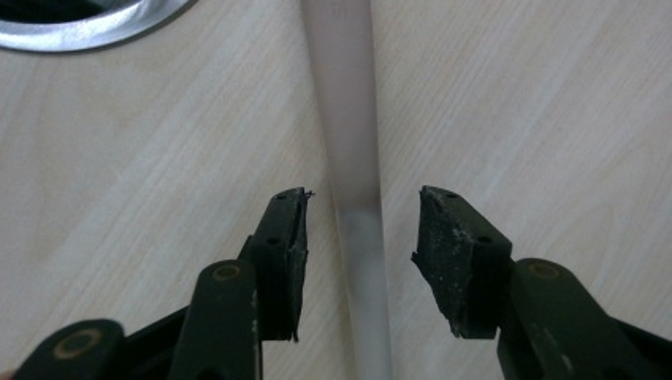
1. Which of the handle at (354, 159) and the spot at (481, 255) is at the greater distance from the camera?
the handle at (354, 159)
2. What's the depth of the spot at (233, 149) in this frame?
12.8cm
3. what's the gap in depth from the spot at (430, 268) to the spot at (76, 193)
2.9cm
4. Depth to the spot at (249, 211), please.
13.1cm
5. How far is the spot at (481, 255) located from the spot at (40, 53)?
15.3cm
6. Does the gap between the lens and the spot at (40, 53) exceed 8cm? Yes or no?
yes
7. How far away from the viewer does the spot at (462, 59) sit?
13.2cm
